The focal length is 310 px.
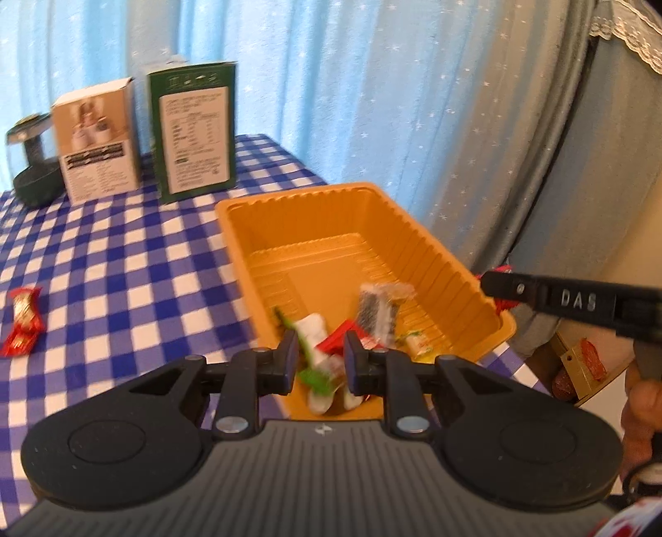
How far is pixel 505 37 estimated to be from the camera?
2.177 ft

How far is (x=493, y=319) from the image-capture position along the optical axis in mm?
256

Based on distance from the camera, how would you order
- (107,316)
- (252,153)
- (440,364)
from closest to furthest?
1. (440,364)
2. (107,316)
3. (252,153)

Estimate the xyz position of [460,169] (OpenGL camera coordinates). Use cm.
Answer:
(49.6, 33.1, -100.5)

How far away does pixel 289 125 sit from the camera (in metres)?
0.762

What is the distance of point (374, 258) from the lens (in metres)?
0.391

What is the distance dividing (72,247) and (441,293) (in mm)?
475

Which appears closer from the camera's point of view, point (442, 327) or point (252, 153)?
point (442, 327)

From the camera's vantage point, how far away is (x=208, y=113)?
375 millimetres

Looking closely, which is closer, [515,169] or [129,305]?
[129,305]

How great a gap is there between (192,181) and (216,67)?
173mm

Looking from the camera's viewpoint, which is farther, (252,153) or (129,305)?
(252,153)

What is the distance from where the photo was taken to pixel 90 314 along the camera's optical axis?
0.855ft

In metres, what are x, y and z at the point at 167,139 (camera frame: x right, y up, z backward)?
(-0.214, 0.169, -0.364)

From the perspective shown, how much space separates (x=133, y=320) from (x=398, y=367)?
284 mm

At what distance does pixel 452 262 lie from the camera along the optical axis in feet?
0.989

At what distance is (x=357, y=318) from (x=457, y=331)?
0.354ft

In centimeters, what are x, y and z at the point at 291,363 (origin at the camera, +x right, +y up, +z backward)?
(-1.1, -3.6, -10.5)

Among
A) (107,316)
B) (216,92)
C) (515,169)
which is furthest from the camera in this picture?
(515,169)

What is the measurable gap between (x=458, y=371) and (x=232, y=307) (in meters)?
0.259

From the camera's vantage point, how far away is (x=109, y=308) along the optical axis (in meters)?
0.273

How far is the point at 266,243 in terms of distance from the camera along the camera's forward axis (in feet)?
1.216

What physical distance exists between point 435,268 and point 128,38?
0.708 metres
